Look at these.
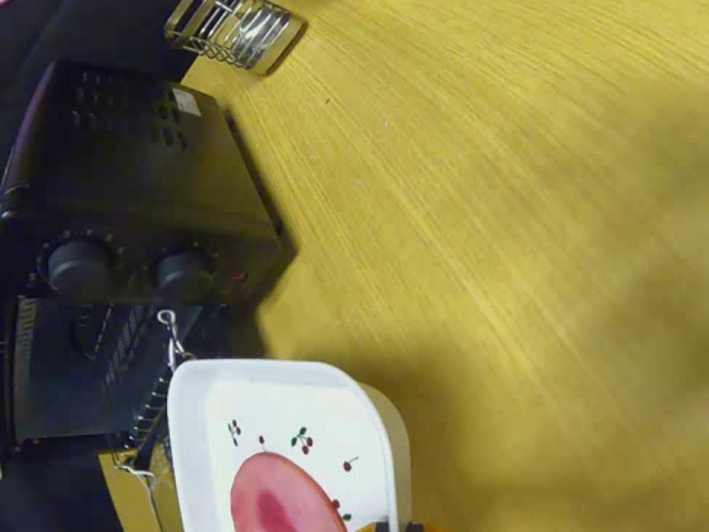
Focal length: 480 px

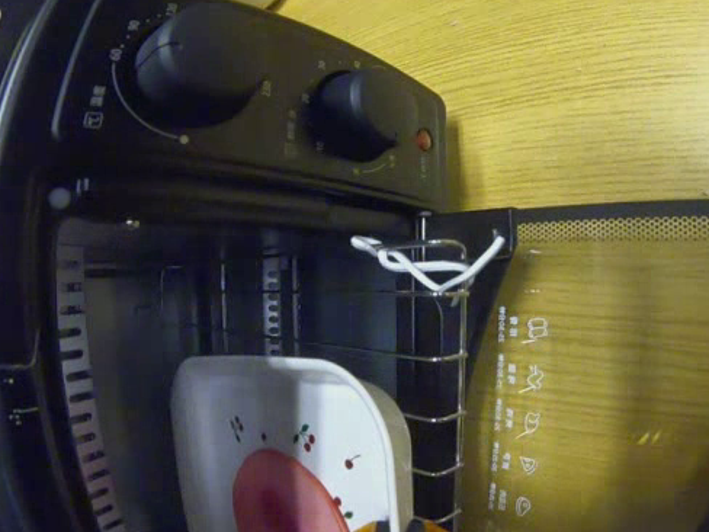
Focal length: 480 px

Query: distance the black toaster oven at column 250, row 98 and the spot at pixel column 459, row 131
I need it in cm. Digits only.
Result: 13.8
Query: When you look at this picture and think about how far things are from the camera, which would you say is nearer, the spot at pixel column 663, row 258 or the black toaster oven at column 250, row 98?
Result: black toaster oven at column 250, row 98
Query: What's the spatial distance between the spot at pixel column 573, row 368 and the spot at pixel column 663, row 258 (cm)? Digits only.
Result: 6.6
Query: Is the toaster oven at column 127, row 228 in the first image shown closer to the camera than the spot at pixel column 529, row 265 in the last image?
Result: No
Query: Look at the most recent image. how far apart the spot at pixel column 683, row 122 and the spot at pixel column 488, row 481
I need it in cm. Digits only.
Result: 21.2
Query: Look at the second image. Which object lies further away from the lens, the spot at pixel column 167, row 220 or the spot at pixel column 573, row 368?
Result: spot at pixel column 573, row 368
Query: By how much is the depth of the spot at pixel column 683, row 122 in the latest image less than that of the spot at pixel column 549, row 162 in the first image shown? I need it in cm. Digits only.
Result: 4.6
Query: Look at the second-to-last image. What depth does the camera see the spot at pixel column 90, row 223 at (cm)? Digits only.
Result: 22.2
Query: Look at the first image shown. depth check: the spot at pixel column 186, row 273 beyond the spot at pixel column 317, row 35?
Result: No
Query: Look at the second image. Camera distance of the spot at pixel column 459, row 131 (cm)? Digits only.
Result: 22.8
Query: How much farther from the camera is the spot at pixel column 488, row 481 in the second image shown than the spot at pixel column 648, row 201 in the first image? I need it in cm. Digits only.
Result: 3.0
